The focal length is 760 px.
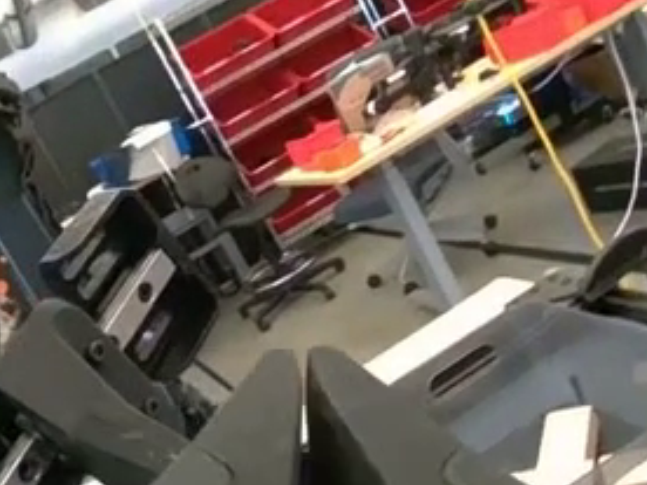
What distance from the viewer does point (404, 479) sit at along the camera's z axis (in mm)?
68

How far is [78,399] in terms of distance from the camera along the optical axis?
0.166 meters

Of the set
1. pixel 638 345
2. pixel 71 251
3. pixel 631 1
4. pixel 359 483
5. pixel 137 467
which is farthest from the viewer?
pixel 631 1

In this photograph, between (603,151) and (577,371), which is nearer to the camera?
(577,371)

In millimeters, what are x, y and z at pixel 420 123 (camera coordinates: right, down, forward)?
(295, -376, 2468)

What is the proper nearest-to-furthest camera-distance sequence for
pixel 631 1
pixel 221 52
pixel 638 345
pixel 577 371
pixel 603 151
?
pixel 638 345
pixel 577 371
pixel 631 1
pixel 603 151
pixel 221 52

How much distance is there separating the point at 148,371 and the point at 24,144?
0.363m

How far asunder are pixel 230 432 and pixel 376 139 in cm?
245.7

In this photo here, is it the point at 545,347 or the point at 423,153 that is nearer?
the point at 545,347

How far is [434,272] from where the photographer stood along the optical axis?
9.693 ft

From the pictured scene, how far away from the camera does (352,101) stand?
2681 millimetres

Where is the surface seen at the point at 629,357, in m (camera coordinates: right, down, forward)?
(0.182, 0.070, 0.487)

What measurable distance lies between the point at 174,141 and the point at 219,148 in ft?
0.938

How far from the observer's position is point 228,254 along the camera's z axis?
4.054 metres

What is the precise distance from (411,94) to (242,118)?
5.608 feet

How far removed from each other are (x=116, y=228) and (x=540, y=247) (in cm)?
308.5

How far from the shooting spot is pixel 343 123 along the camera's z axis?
2.742 meters

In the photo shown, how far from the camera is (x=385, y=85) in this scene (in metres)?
2.592

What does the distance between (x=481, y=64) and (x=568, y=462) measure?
2.432 meters

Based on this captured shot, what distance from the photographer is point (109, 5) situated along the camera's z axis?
13.839 feet

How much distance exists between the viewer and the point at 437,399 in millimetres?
544

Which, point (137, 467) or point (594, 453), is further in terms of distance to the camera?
point (594, 453)

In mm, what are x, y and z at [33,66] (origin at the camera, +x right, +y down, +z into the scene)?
(-1627, -989, 4096)
